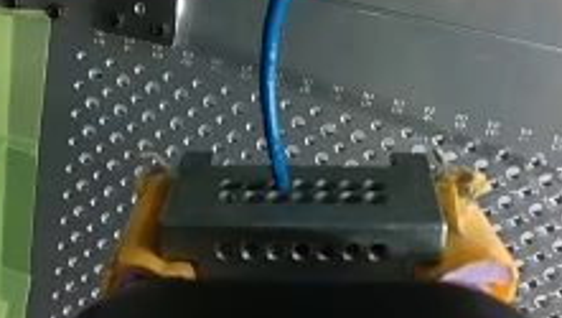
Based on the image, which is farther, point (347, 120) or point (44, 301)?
point (44, 301)

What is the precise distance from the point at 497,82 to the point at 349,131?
100 mm

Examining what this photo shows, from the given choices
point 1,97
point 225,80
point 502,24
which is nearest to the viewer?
point 502,24

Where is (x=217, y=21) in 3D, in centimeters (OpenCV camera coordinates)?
(-4.2, -9.1, 50.8)

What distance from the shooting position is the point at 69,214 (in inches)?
22.55

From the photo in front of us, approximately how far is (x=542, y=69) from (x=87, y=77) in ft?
1.003

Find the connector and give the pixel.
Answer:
[281, 176]

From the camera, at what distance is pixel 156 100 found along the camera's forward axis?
533 millimetres

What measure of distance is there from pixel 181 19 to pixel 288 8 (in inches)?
2.87

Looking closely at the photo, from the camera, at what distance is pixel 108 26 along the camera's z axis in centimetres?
52.2

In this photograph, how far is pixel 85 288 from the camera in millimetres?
588

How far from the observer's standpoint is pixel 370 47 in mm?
491

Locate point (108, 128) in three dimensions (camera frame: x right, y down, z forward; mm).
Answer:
(-122, -22, 547)

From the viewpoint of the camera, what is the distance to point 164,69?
52.7cm

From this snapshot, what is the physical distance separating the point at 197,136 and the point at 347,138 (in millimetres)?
106

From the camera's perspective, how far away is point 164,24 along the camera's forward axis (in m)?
0.511

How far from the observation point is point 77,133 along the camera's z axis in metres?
0.554

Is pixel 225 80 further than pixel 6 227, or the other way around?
pixel 6 227
